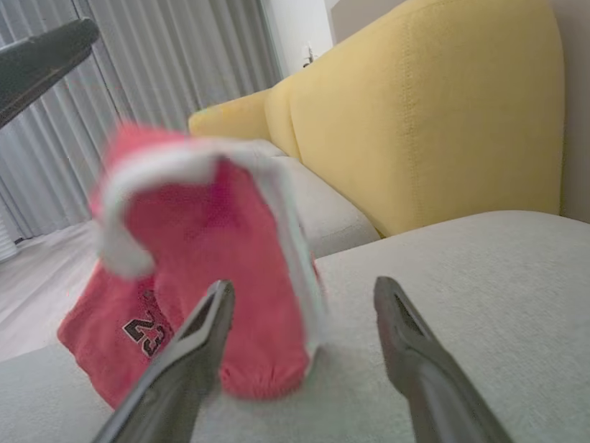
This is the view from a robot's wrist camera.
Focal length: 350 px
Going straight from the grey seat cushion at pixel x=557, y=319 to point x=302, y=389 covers 20 centimeters.
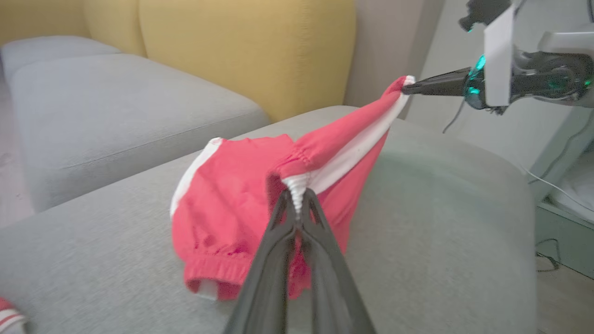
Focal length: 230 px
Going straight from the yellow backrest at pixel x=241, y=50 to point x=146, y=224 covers 71 centimeters.
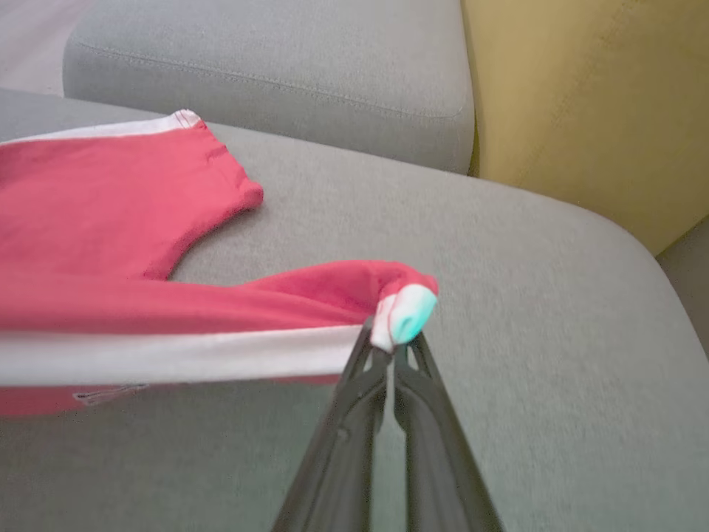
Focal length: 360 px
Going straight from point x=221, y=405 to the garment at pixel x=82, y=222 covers 15 centimeters.
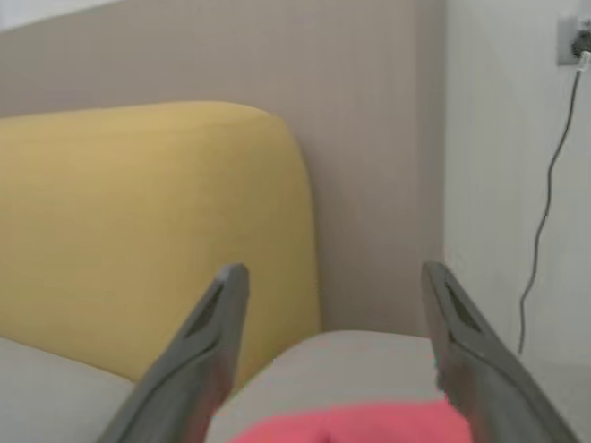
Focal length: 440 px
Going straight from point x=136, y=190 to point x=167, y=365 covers 56 centimeters.
